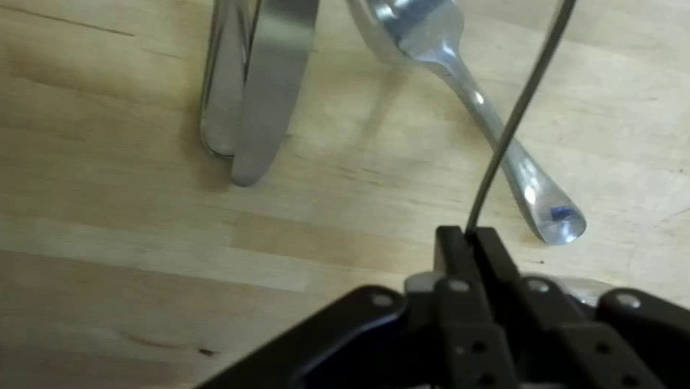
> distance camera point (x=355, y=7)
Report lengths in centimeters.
The z-distance from the camera to point (x=355, y=7) is 20.9 centimeters.
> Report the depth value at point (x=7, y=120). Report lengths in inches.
The estimated depth of point (x=7, y=120) from the camera is 9.1 inches.
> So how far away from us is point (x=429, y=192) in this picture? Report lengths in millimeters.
In camera coordinates, point (x=429, y=192) has a depth of 264 millimeters.
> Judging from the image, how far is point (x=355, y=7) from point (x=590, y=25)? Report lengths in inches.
Measured in 3D, the distance from point (x=355, y=7) to point (x=590, y=25) is 3.8 inches.
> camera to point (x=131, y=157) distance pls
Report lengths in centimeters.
From the viewpoint of this photo, point (x=131, y=157) is 24.5 centimeters away.
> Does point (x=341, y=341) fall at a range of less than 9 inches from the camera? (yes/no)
yes
